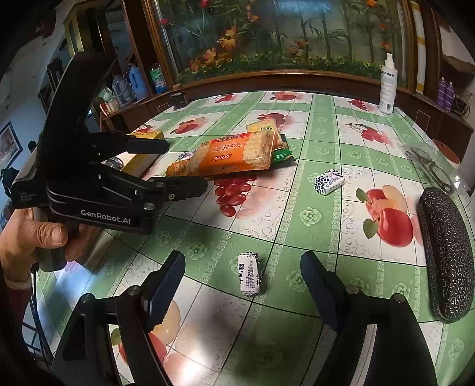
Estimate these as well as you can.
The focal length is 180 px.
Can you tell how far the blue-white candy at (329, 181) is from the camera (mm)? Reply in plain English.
Relative to the camera, the blue-white candy at (329, 181) sits at a depth of 183 mm.
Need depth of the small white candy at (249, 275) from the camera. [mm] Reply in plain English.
Measured from the camera, the small white candy at (249, 275) is 128 mm away.
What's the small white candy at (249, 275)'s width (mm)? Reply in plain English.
The estimated width of the small white candy at (249, 275) is 17 mm.
